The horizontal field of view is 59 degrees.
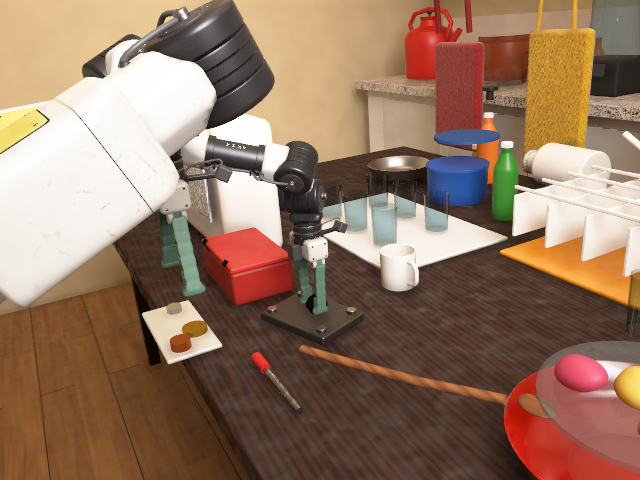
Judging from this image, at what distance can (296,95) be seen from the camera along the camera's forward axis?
11.923 ft

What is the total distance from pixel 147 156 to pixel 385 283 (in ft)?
3.345

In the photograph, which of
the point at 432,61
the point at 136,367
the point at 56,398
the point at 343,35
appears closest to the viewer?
the point at 56,398

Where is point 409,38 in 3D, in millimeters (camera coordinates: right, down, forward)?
(518, -1166, 3297)

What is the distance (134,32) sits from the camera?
10.117 ft

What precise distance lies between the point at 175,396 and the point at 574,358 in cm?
188.2

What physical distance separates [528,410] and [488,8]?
3.321 metres

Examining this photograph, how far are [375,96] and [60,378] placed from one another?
2384mm

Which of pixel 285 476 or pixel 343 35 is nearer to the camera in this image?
pixel 285 476

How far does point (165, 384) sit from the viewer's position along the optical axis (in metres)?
2.425

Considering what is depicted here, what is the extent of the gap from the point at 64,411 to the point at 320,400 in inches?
66.26

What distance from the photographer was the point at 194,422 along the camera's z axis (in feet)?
7.137

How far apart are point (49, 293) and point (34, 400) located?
39.77 inches

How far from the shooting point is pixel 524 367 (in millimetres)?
1081

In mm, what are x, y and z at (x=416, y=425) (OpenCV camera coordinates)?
(161, 310, 951)

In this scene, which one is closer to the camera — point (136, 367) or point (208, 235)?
point (208, 235)

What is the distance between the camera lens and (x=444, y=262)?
1.562 metres

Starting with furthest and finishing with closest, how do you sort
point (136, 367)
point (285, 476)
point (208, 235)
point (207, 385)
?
point (136, 367) → point (208, 235) → point (207, 385) → point (285, 476)

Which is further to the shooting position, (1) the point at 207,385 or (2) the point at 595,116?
(2) the point at 595,116

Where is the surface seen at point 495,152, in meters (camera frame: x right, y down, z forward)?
(0.672, -0.335, 2.183)

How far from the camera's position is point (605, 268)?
55.88 inches

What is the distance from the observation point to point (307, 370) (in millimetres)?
1125

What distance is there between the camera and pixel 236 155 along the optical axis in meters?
1.102
